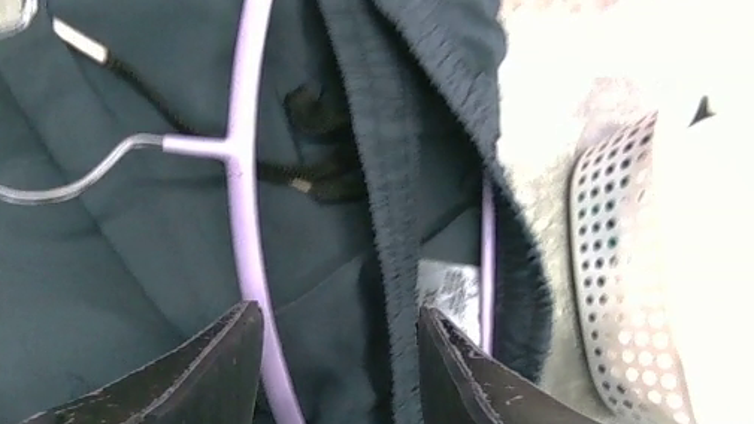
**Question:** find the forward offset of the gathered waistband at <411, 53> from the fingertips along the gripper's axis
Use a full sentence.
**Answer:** In the gripper's forward direction, the gap from the tips to the gathered waistband at <411, 53> measures 124 millimeters.

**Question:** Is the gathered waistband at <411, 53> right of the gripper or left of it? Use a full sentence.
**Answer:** Relative to my fingers, the gathered waistband at <411, 53> is on my right.

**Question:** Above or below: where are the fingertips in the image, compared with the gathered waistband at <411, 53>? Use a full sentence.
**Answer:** The fingertips appear below the gathered waistband at <411, 53> in the image.

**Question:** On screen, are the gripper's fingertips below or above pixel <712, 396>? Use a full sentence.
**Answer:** The gripper's fingertips appear above pixel <712, 396> in the photo.

